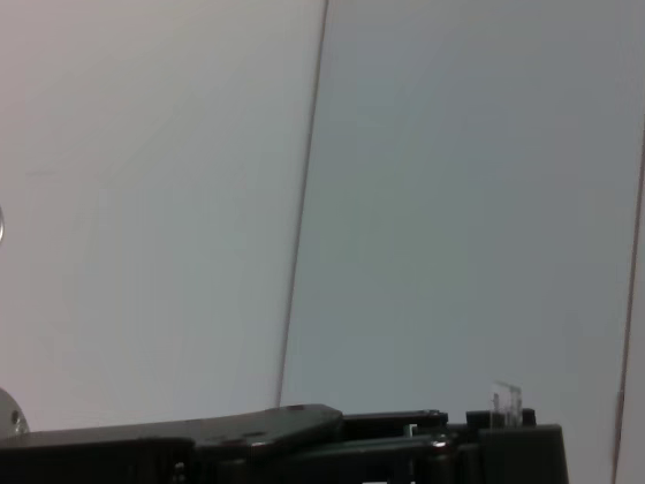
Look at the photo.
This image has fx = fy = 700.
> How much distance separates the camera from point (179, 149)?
748 millimeters
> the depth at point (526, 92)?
592 millimeters
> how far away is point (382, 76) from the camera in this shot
749 millimeters
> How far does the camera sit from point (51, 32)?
684 millimeters
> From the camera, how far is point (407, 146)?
699 millimeters
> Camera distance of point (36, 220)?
677 millimeters
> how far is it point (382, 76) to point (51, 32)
334 millimeters
